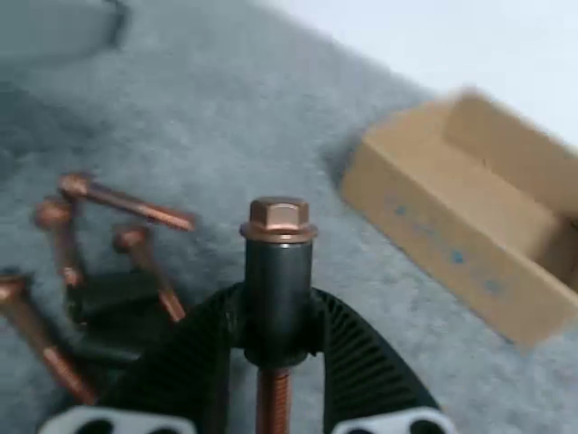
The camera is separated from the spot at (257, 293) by 11.0 cm.
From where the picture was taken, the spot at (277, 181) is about 27.8 cm away.
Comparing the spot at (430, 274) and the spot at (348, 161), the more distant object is the spot at (348, 161).
